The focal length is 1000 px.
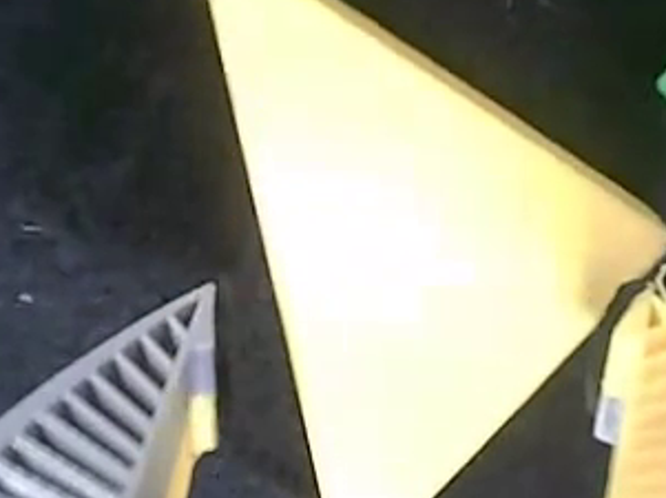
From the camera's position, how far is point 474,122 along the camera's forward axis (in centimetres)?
12.1

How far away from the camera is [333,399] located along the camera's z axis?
0.453 feet

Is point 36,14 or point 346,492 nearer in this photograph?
point 36,14

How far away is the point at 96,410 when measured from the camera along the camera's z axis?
4.08 inches

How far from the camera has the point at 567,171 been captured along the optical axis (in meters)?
0.125

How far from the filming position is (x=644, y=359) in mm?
117

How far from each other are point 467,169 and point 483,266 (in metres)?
0.014

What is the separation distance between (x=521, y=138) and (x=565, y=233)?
15 millimetres

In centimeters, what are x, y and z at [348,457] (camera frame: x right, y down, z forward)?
(0.2, 2.9, 14.4)

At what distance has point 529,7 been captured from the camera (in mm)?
118

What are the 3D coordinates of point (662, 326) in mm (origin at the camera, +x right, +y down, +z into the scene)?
(39, 9, 122)

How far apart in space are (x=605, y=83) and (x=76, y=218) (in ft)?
0.222

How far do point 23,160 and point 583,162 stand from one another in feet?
0.230

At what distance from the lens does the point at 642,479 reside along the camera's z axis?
0.099m

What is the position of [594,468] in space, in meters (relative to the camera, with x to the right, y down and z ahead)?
(0.040, 0.033, 0.161)

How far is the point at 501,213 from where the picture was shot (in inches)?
4.99

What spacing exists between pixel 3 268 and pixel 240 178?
3.2 centimetres

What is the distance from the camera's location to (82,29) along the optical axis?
0.112m
